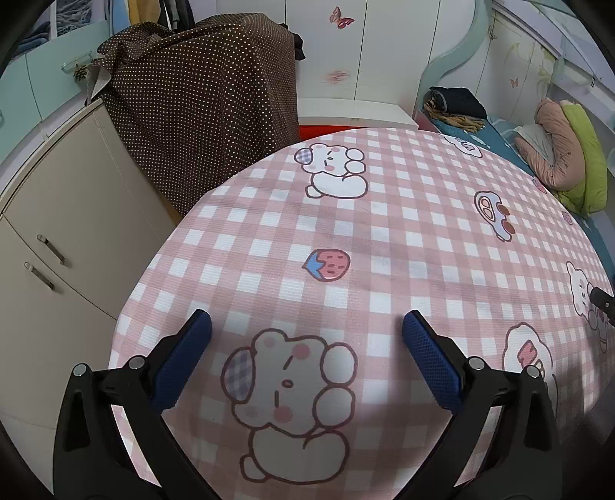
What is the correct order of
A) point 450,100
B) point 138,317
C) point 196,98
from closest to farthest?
point 138,317, point 196,98, point 450,100

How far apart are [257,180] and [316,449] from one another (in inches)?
7.04

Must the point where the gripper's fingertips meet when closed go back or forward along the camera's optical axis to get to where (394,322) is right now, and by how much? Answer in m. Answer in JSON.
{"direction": "back", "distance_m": 0.018}

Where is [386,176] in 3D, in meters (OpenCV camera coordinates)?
(0.066, -0.059, 0.184)

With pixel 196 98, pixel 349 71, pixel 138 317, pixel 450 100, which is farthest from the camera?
pixel 349 71

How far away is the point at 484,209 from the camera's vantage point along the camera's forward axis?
167 millimetres

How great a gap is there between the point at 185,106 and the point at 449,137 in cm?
58.4

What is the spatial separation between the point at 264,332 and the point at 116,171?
2.393 feet

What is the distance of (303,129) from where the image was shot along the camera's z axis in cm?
97.7

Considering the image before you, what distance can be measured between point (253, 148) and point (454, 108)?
3.366ft

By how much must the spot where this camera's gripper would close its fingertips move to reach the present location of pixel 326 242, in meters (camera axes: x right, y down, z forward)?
(0.012, -0.038, 0.012)

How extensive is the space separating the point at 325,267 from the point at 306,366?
0.055 metres

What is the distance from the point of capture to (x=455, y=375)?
6.1cm

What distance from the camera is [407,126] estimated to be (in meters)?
0.957

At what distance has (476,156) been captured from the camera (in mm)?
224

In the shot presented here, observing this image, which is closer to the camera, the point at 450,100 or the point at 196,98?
the point at 196,98

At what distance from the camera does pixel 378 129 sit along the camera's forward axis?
238 millimetres

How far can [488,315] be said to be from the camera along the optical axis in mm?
111

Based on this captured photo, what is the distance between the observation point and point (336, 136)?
0.223 metres

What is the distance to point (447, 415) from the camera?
3.15 inches

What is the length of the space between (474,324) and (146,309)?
194 mm

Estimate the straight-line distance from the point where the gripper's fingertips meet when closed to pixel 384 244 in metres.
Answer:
0.062

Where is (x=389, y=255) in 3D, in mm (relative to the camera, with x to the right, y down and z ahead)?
(49, 5, 137)

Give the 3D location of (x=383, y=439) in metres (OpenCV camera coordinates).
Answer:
(0.034, 0.087, 0.077)

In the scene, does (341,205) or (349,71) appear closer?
(341,205)

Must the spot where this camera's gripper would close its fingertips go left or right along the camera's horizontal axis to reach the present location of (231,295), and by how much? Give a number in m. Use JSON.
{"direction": "left", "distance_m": 0.040}
